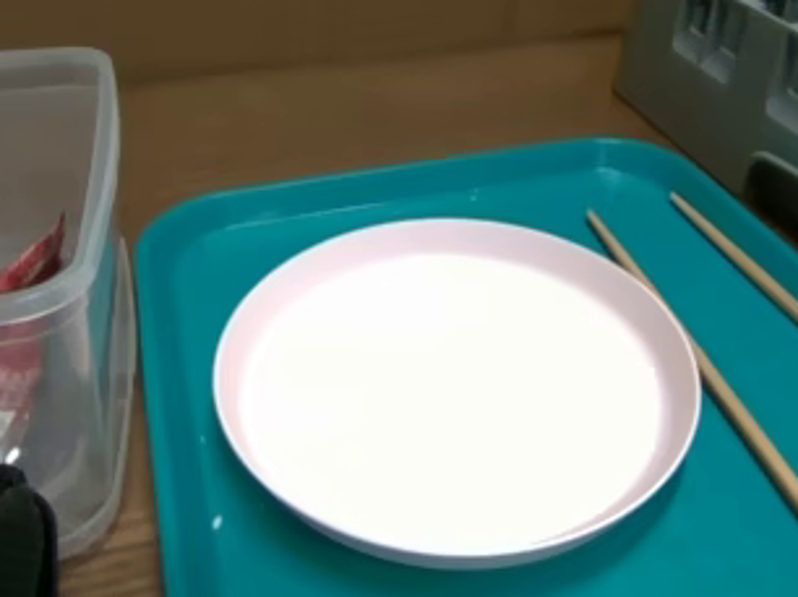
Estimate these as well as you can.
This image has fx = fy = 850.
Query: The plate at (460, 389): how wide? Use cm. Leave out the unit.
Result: 18.4
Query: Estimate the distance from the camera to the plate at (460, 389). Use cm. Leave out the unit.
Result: 34.0
